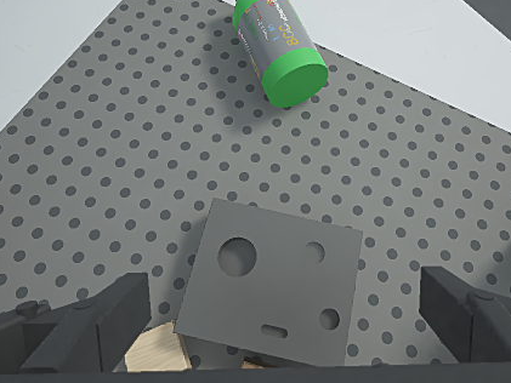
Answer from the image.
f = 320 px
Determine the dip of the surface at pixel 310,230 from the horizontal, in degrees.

0

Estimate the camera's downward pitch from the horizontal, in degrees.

74

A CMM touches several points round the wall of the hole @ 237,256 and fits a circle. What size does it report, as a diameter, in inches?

1

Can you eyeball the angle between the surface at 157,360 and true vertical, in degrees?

90

